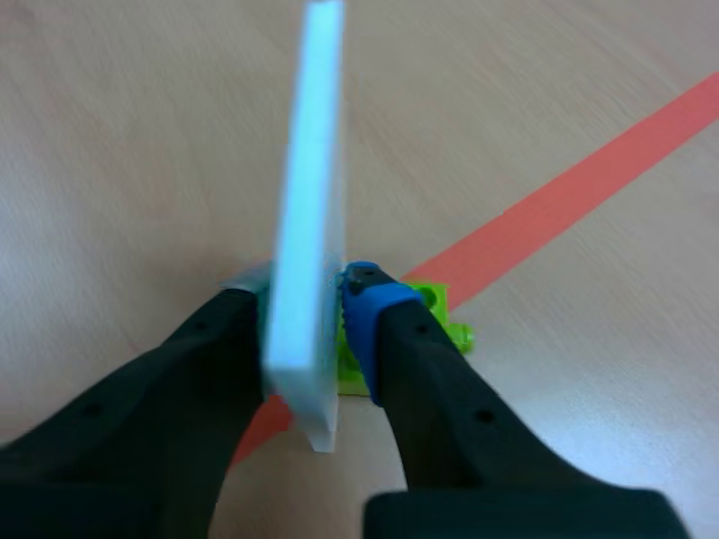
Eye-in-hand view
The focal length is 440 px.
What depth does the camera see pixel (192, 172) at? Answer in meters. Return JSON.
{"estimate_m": 0.174}
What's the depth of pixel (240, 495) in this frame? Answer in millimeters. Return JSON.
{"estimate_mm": 128}
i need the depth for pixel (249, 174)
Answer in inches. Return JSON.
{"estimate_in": 6.9}
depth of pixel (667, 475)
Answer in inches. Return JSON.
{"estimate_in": 5.6}
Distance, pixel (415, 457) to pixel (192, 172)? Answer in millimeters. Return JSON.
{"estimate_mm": 143}
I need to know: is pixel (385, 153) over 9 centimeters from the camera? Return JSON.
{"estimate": true}
